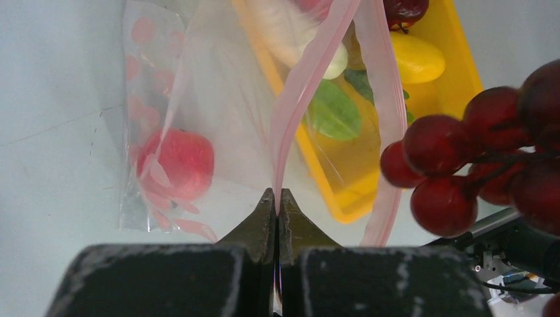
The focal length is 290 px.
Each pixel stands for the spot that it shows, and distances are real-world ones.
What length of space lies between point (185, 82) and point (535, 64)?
532 mm

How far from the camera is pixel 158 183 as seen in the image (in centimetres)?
32.8

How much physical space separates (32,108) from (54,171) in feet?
0.230

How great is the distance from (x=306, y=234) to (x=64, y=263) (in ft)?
1.164

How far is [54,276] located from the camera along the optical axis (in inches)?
12.47

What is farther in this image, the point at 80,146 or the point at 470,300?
the point at 80,146

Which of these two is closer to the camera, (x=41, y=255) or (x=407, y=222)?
(x=41, y=255)

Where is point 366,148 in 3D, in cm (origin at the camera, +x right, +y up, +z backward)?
(11.4, 1.3, -38.5)

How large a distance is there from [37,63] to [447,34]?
469 mm

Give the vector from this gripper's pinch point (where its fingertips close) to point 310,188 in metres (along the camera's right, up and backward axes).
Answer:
(0.040, -0.020, -0.230)

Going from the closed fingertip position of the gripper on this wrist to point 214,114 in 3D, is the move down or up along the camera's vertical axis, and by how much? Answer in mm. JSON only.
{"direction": "up", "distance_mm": 73}

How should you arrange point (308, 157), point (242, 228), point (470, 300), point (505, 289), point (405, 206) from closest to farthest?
point (470, 300) → point (242, 228) → point (308, 157) → point (405, 206) → point (505, 289)

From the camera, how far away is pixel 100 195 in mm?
322

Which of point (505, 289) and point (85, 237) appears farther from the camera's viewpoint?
point (505, 289)

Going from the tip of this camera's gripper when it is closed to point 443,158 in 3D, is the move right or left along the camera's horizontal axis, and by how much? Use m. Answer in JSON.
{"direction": "right", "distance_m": 0.049}

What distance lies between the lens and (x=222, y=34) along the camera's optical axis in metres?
0.339

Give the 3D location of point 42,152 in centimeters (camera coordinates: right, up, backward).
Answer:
(-26.1, 0.7, -30.6)

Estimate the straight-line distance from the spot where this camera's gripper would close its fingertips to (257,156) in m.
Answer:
0.214

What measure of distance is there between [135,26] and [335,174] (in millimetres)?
296

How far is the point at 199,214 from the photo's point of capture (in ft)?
1.143

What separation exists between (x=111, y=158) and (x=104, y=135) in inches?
1.06

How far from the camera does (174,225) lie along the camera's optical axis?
0.342 m

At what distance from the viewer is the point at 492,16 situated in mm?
423

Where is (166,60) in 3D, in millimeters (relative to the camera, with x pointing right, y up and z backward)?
(-133, 114, -327)

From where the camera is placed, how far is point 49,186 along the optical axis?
30.9 centimetres

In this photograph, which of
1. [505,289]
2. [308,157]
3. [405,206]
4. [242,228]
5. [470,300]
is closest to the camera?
[470,300]

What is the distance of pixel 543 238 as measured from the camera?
40.6 cm
